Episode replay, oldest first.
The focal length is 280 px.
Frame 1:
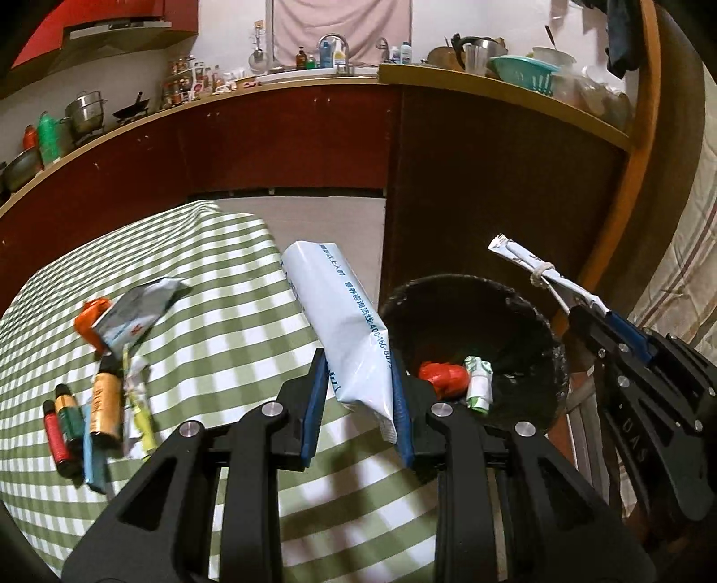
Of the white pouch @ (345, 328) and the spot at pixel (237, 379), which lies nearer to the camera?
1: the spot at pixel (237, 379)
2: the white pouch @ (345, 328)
2
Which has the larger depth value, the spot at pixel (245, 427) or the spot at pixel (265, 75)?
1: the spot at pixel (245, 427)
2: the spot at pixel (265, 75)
2
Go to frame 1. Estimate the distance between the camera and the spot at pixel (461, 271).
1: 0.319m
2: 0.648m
2
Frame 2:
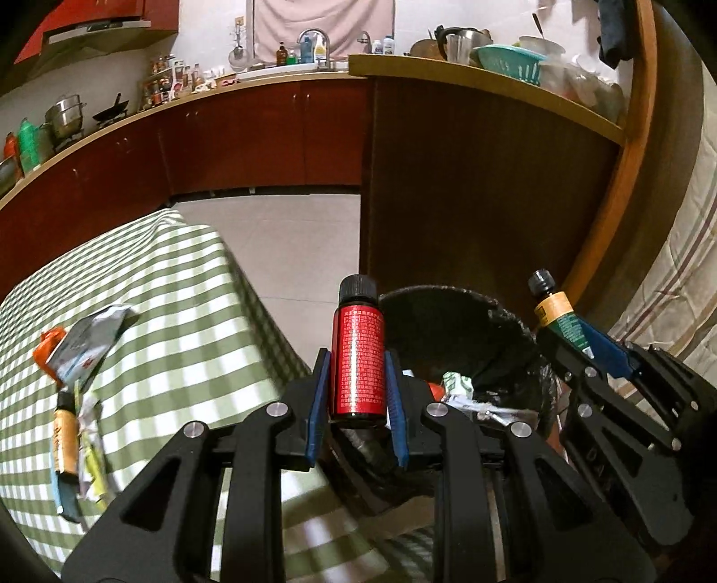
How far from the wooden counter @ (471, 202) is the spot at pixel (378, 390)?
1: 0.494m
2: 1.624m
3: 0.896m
1
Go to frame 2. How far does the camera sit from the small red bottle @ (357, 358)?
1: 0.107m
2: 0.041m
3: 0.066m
1
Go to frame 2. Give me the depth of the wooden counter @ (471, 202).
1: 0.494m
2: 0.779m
1
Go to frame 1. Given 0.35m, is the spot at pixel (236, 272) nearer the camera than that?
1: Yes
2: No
1
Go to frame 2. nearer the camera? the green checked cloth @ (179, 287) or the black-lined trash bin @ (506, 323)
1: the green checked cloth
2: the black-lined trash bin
1
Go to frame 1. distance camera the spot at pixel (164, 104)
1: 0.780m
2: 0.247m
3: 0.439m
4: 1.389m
4
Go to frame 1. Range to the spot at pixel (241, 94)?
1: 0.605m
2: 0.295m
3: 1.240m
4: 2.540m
3
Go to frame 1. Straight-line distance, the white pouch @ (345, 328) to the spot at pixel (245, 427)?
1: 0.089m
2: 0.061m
2
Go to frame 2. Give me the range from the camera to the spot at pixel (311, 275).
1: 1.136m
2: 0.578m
1
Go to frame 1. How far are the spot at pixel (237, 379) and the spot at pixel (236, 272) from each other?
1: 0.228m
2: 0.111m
2
